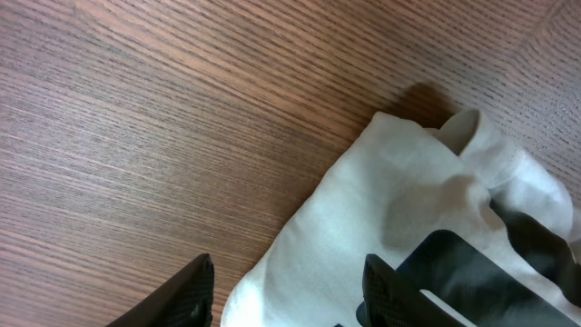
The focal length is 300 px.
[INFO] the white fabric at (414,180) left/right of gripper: right
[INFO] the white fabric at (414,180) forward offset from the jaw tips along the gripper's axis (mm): 28
